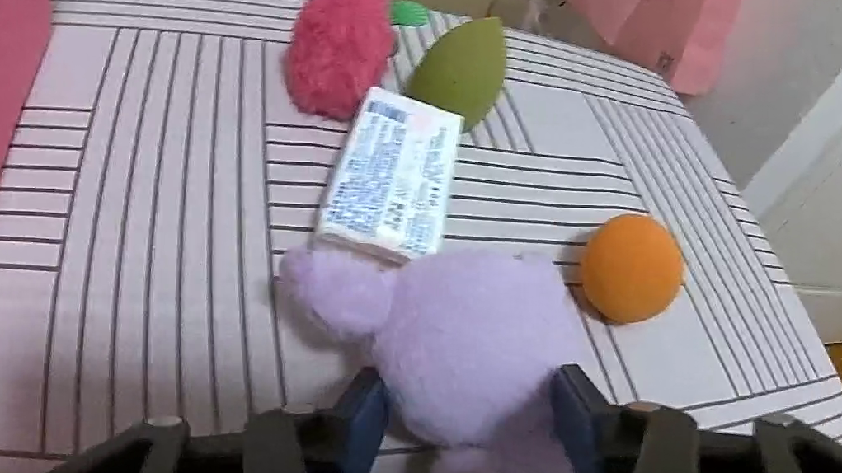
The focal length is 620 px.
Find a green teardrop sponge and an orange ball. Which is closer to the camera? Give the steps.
Green teardrop sponge: at (458, 68), depth ≈ 26.1 cm
Orange ball: at (630, 267), depth ≈ 22.2 cm
Comparison: 22.2 < 26.1
Closer to the camera: orange ball
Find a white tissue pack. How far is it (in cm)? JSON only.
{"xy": [389, 170], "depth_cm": 21.4}
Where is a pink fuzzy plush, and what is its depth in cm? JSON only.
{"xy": [340, 44], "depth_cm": 22.4}
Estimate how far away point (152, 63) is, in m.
0.234
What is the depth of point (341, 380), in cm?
18.0
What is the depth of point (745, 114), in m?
0.779
